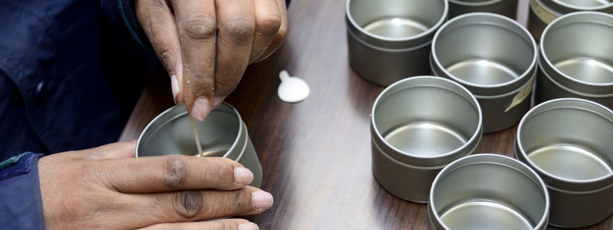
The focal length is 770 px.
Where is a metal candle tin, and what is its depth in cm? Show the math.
Pixel: (209, 133)
Edges: (143, 130), (252, 145)
Apparent size = √((252 - 143)² + (145 - 130)²) = 110 px
Real size ≈ 7.5 cm
Depth = focal length · real size / apparent size = 770 · 7.5 / 110 = 52.5 cm
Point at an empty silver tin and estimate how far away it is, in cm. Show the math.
Pixel: (421, 132)
Edges: (383, 186), (456, 83)
Apparent size = √((456 - 383)² + (186 - 83)²) = 126 px
Real size ≈ 8.7 cm
Depth = focal length · real size / apparent size = 770 · 8.7 / 126 = 53.2 cm
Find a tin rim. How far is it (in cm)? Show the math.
Pixel: (428, 157)
Edges: (371, 114), (482, 125)
Apparent size = √((482 - 371)² + (125 - 114)²) = 112 px
Real size ≈ 7.0 cm
Depth = focal length · real size / apparent size = 770 · 7.0 / 112 = 48.1 cm
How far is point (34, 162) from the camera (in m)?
0.47
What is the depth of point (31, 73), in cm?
62.0
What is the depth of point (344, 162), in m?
0.54
